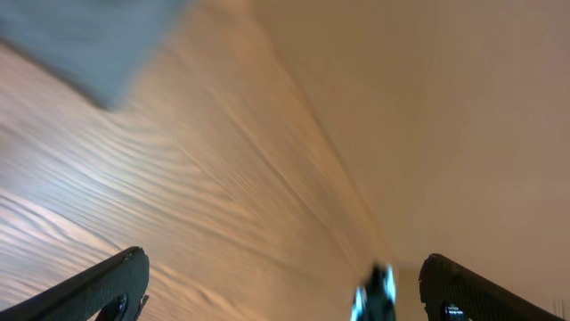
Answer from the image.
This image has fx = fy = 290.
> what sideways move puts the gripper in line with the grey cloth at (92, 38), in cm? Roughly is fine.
left 17
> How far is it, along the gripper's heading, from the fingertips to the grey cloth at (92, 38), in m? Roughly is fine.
0.21
